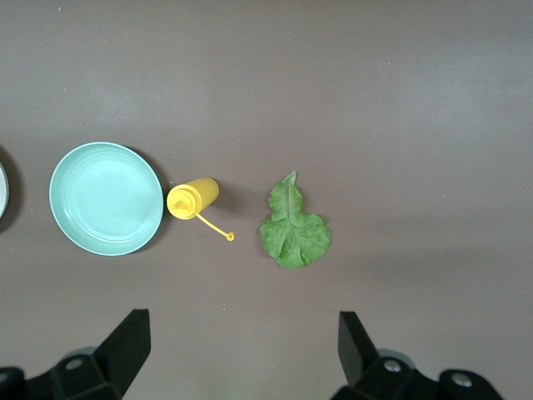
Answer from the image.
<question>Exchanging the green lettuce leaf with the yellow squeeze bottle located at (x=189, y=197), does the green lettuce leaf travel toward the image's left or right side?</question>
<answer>left</answer>
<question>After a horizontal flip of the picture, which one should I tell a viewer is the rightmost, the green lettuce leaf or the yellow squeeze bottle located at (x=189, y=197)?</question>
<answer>the yellow squeeze bottle</answer>
